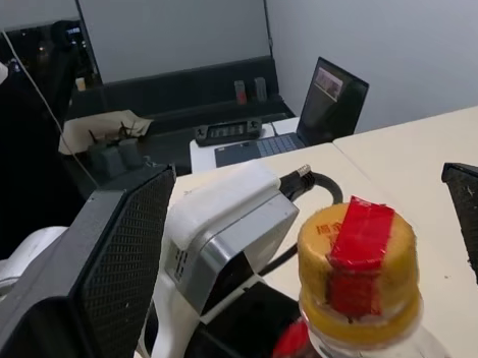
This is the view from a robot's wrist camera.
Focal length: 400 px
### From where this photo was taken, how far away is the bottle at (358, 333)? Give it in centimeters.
approx. 8.9 cm

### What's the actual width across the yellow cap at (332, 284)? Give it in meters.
approx. 0.026 m

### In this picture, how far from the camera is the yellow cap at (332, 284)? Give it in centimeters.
approx. 8.6 cm

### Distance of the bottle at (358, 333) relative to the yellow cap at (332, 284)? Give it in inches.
approx. 0.5 in

